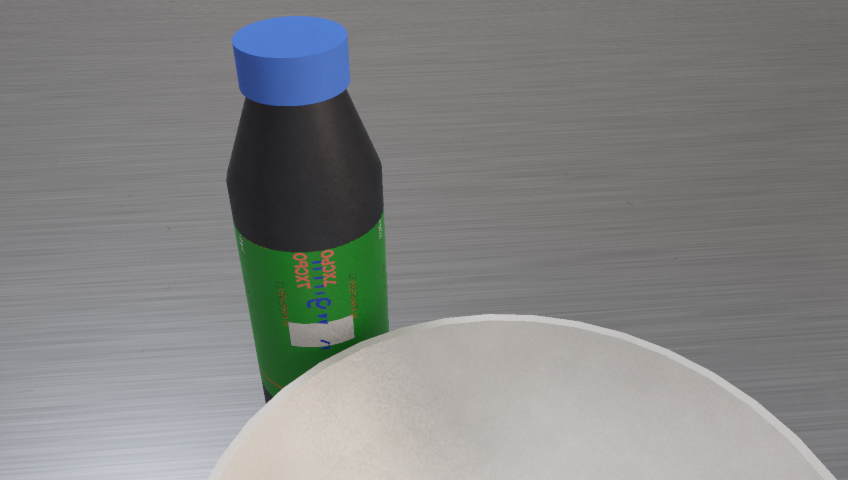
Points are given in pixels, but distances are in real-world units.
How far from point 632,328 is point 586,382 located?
74 millimetres

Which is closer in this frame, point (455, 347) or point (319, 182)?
point (319, 182)

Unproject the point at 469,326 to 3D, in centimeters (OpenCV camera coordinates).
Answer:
(1.4, 2.7, 24.5)

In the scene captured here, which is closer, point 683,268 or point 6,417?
point 6,417

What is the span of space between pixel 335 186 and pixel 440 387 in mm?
76

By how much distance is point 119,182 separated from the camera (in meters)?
0.40

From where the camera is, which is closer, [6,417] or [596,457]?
[596,457]

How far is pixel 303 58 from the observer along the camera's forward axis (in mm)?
193

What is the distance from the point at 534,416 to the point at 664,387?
0.135 ft

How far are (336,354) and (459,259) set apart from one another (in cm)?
12.4

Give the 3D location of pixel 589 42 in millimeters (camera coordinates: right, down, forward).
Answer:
(118, -141, 555)

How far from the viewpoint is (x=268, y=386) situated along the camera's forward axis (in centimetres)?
26.0

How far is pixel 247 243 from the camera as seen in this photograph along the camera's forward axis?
0.22 meters

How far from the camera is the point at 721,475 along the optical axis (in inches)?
8.63

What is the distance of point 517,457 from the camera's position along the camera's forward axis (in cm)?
24.4

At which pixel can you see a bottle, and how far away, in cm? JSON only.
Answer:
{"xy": [305, 199], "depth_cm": 20.9}

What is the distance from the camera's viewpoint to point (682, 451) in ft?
0.75

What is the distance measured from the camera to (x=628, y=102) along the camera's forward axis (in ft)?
1.56
